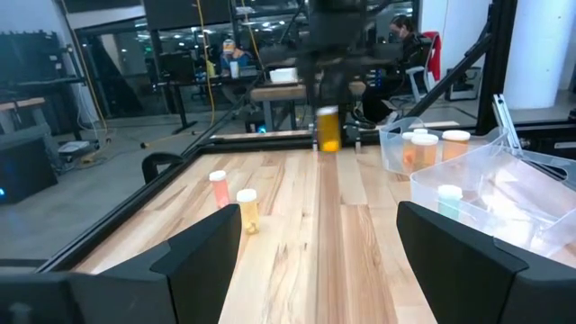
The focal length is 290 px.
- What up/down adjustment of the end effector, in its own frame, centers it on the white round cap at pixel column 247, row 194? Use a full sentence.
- The gripper's vertical error to the white round cap at pixel column 247, row 194, expressed in its own frame, is 12 centimeters down.
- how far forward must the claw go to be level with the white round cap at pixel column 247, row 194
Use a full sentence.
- The forward offset of the white round cap at pixel column 247, row 194 from the gripper's fingertips along the gripper's pointing direction is 27 centimeters.
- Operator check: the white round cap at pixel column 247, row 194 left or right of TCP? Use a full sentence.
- The white round cap at pixel column 247, row 194 lies to the gripper's left.
